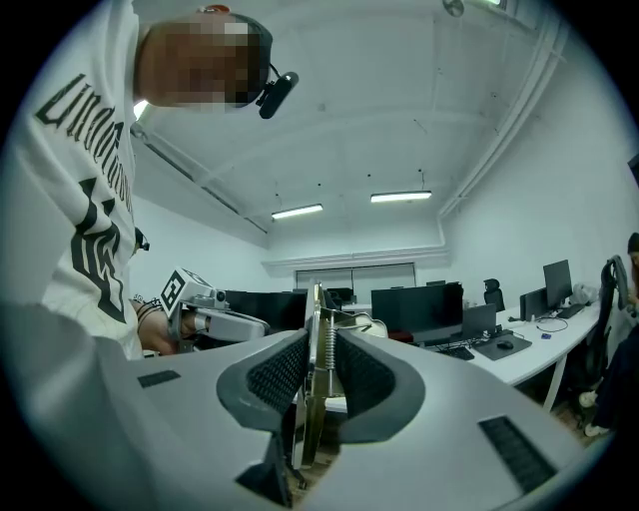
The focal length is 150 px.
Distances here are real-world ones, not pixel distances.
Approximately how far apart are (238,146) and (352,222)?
11.028ft

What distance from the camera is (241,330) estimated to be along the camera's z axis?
0.170m

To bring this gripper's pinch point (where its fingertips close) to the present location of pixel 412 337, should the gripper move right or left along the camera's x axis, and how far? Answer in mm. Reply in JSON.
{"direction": "right", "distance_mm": 585}

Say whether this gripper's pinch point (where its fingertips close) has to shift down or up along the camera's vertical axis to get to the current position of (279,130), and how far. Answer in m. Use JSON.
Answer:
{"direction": "up", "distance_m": 2.034}

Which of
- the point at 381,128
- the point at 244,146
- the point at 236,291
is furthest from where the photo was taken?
the point at 244,146

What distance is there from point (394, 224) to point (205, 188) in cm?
496.1

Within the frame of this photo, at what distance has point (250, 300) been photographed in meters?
1.206

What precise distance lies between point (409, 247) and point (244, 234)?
176.82 inches

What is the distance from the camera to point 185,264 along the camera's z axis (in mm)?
2297

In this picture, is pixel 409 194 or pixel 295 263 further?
pixel 295 263

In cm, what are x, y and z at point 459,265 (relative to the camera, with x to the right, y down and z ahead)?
(347.6, 24.3, 301.3)

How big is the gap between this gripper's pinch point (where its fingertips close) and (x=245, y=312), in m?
1.353

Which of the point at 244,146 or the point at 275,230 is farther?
the point at 275,230

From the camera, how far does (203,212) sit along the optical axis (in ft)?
9.220

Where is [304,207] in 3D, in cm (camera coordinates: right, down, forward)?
(-36.2, -103.9, 309.1)

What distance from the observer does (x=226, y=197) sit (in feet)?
11.194

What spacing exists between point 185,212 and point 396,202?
16.866ft

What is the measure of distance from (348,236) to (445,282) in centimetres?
302.0

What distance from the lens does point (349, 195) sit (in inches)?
137.70

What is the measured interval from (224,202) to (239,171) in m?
1.167

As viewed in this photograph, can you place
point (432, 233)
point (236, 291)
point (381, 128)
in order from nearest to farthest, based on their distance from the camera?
point (236, 291) → point (381, 128) → point (432, 233)

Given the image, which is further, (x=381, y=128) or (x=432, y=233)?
(x=432, y=233)

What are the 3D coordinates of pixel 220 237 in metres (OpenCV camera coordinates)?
(-2.422, -0.463, 3.224)

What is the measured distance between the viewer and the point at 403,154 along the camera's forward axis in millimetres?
2284

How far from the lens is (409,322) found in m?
0.825

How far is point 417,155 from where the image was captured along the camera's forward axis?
223.6 cm

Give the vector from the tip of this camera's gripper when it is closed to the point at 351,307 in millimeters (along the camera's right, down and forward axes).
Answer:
(756, 1209, 3441)
